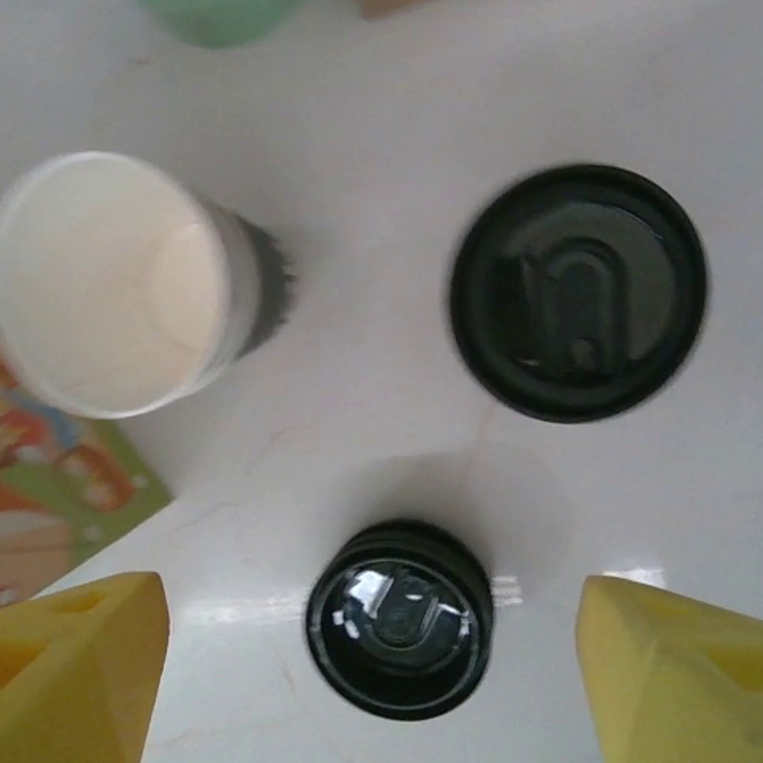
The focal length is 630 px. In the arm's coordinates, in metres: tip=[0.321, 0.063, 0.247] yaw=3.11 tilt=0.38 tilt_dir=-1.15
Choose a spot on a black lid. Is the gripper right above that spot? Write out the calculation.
Black lid: pixel (577, 291)
Spot straight below the gripper: (448, 391)
Error right in the picture ~ 0.045 m
Error up in the picture ~ 0.049 m
Picture right, in the arm's axes = (cos(yaw), sin(yaw)) = (cos(3.11), sin(3.11)) = (-1.000, 0.032)
Picture up, in the arm's axes = (-sin(yaw), cos(yaw)) = (-0.032, -1.000)
Move = error right * picture right + error up * picture up = 0.045 * (-1.000, 0.032) + 0.049 * (-0.032, -1.000) = (-0.047, -0.048) m
Goal = tip + move = (0.321, 0.063) + (-0.047, -0.048) = (0.274, 0.015) m
Length of the move = sqrt((-0.047)**2 + (-0.048)**2) = 0.067 m
Lined up (within 0.02 m)? 0.067 >= 0.02, so no
